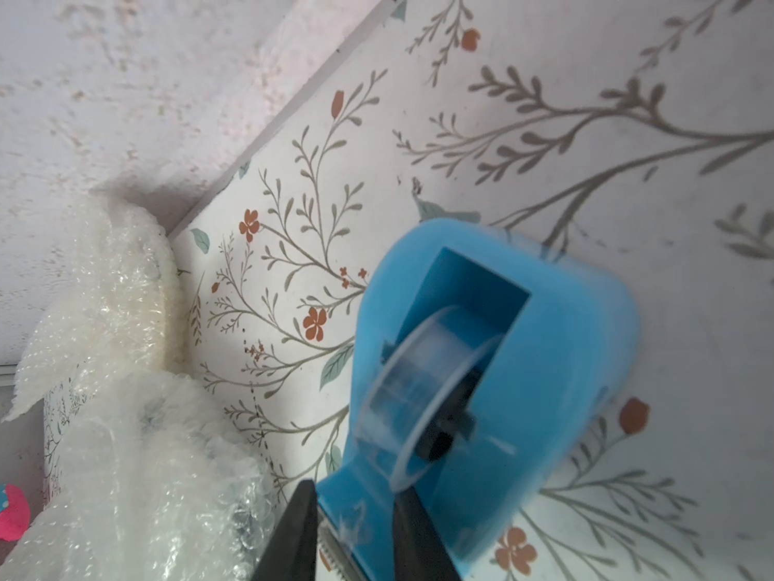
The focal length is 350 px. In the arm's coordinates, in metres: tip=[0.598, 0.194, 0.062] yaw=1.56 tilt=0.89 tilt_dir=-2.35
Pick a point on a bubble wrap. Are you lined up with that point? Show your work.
Bubble wrap: at (146, 545)
Where the gripper would land if it went straight down: (356, 503)
Gap right in the image ≈ -0.100 m
Gap up in the image ≈ -0.038 m
Image right, in the arm's axes = (cos(yaw), sin(yaw)) = (cos(1.56), sin(1.56)) = (0.011, 1.000)
Image up, in the arm's axes = (-sin(yaw), cos(yaw)) = (-1.000, 0.011)
Move = gap right × image right + gap up × image up = -0.100 × (0.011, 1.000) + (-0.038) × (-1.000, 0.011) = (0.037, -0.100) m
Target = tip + move = (0.598, 0.194) + (0.037, -0.100) = (0.635, 0.094) m
Distance to move = √(0.037² + (-0.100)²) = 0.107 m
Lined up (within 0.02 m)? 0.107 ≥ 0.02, so no
